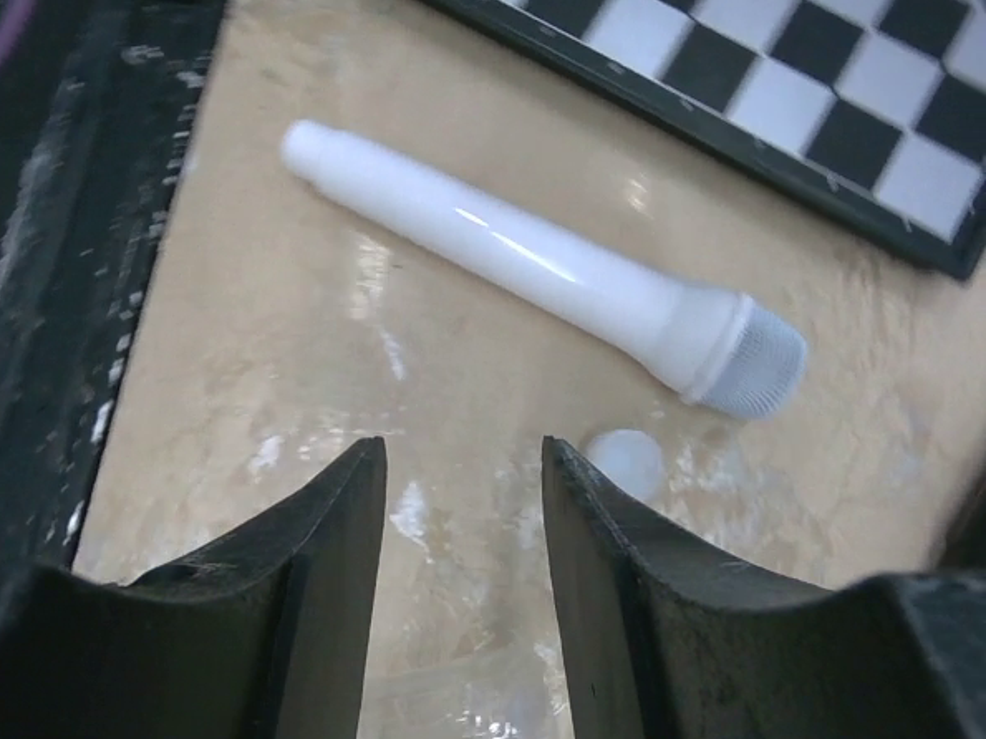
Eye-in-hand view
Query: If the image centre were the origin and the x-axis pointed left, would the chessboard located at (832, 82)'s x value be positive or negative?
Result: Negative.
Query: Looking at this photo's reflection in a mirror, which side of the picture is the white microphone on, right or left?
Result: Left.
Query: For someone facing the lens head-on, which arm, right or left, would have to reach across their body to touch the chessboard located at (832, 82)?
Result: Right.
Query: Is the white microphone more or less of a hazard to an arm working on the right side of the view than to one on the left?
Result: More.
